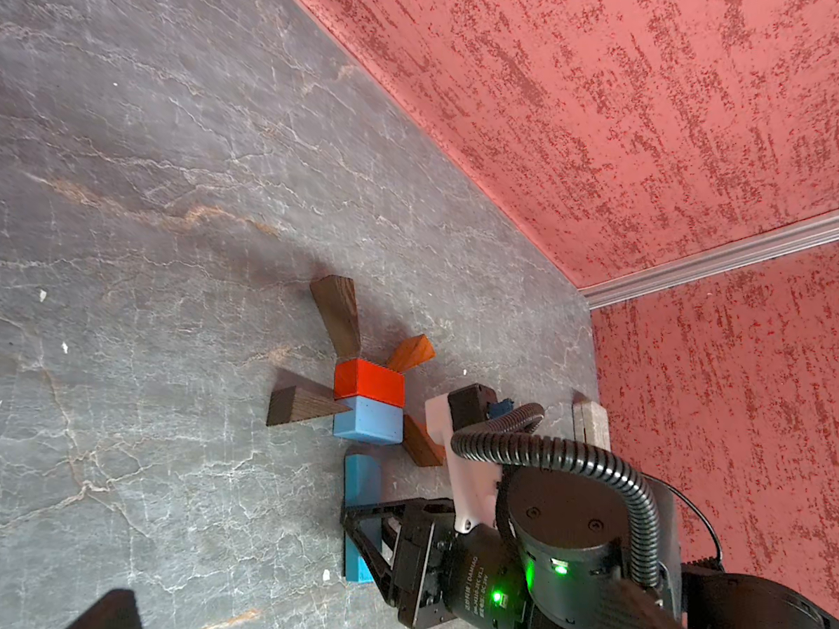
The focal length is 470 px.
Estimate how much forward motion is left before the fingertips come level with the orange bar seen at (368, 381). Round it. Something like 28 centimeters.
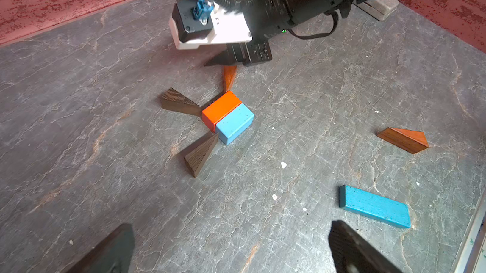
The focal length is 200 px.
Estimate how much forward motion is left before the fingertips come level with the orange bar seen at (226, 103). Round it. Something like 23 centimeters.
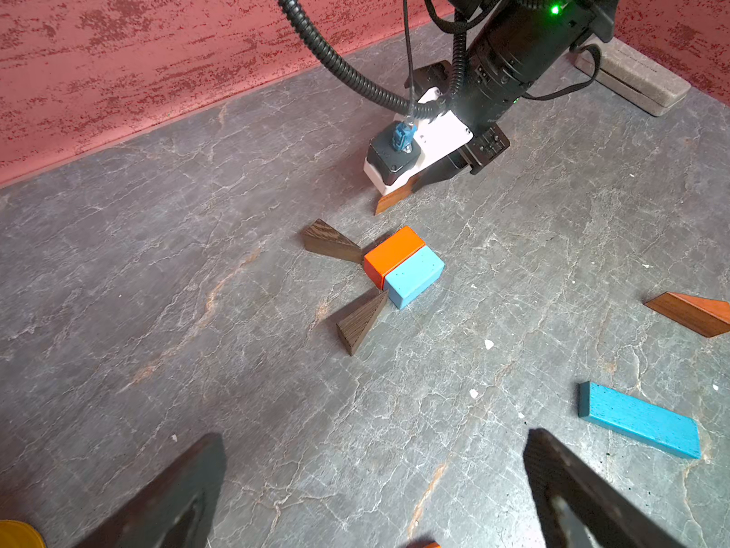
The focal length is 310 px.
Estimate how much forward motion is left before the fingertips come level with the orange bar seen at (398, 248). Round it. Something like 23 centimeters.
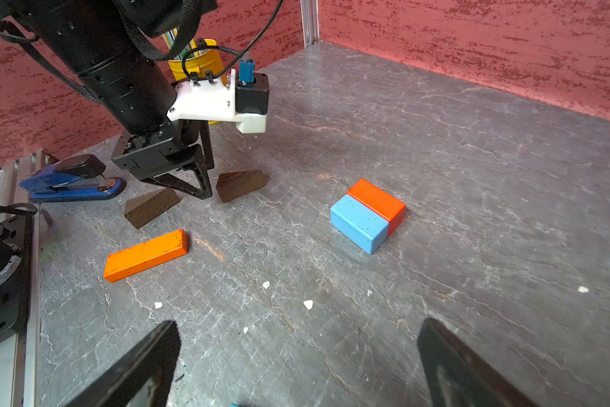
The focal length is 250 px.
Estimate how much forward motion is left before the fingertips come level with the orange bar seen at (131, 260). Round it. Something like 16 centimeters.
